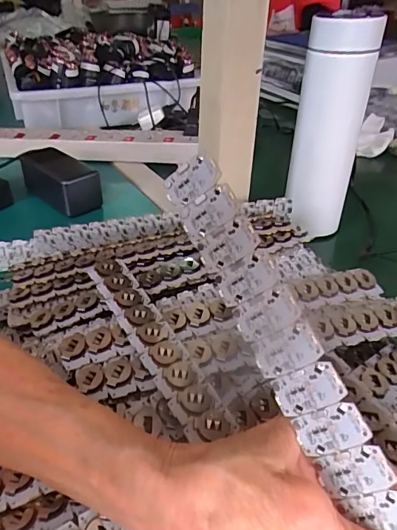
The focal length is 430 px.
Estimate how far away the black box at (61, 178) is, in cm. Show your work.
Opposite edges: (20, 156), (102, 206)
Actual size ≈ 12.6 cm
Size in the image = √((102 - 20)² + (206 - 156)²) = 96 px
Distance = focal length × actual size / size in the image = 430 × 12.6 / 96 = 56.4 cm
